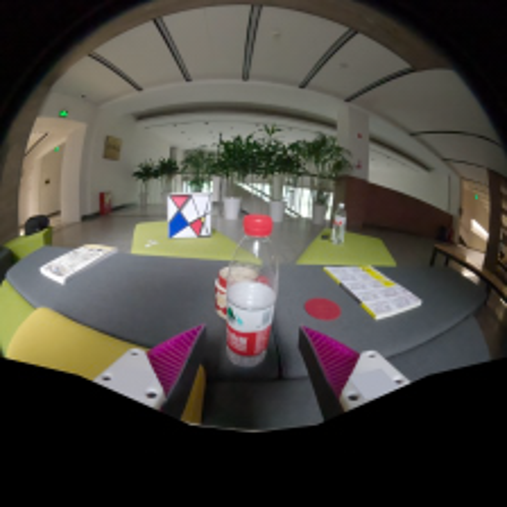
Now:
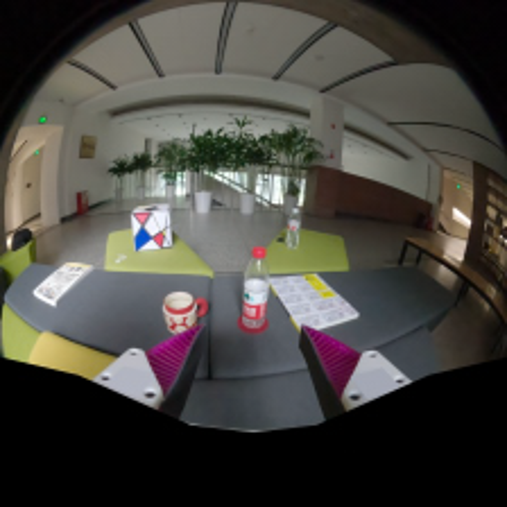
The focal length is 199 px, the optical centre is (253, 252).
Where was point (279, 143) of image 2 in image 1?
[308, 152]
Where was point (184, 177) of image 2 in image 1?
[211, 185]
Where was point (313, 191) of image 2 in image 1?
[341, 201]
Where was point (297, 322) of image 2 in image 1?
[370, 308]
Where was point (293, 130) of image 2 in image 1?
[321, 138]
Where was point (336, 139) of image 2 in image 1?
[362, 148]
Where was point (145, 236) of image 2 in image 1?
[182, 221]
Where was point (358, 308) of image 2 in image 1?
[421, 297]
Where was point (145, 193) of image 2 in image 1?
hidden
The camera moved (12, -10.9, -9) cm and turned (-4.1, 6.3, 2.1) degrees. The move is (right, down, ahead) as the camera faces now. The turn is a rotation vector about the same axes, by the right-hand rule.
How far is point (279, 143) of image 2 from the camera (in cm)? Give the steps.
Same point in image 1: (308, 152)
Lens distortion: too large to triangulate
Estimated depth ≈ 351.9 cm
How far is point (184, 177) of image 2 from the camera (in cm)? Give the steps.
Same point in image 1: (211, 185)
Lens distortion: too large to triangulate
Estimated depth ≈ 541.8 cm
